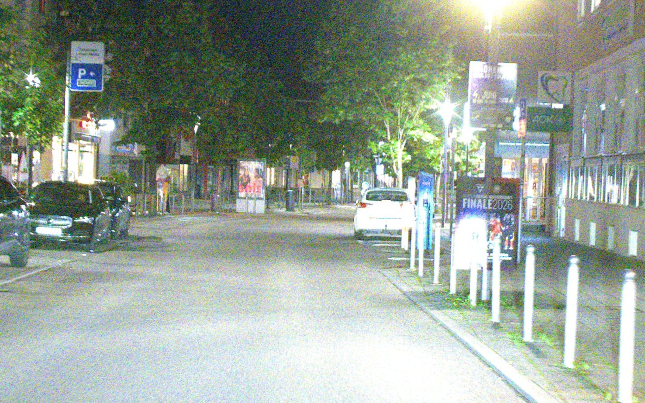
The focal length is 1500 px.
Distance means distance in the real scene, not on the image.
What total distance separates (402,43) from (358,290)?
3912 centimetres

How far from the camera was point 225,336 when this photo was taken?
1483 cm

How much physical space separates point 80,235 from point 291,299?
13.1 metres

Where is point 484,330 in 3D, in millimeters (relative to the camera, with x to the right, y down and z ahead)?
(1706, 1347, 15794)

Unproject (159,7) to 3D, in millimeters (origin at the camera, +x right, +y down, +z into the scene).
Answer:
(-6457, -7611, 58951)

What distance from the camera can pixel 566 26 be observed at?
5136 centimetres

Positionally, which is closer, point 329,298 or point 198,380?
point 198,380

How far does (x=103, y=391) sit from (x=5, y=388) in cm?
69

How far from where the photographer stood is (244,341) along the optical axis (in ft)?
47.0

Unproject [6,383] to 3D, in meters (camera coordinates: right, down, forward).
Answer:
(-2.30, 1.32, 10.86)

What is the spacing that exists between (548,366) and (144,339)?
389cm

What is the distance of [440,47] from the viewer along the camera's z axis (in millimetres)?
57549

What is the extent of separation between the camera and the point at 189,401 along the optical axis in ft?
33.5

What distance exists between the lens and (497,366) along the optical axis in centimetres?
1268

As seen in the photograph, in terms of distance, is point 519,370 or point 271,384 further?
point 519,370

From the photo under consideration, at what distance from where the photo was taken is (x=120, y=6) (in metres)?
58.2

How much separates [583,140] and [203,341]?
29059mm

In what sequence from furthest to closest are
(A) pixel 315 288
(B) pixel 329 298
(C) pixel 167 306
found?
(A) pixel 315 288 > (B) pixel 329 298 > (C) pixel 167 306

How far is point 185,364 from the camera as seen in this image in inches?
485

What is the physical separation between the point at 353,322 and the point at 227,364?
4.46m

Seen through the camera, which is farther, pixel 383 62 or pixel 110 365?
pixel 383 62

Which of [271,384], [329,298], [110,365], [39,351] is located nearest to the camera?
[271,384]

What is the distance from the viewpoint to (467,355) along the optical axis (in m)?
13.7
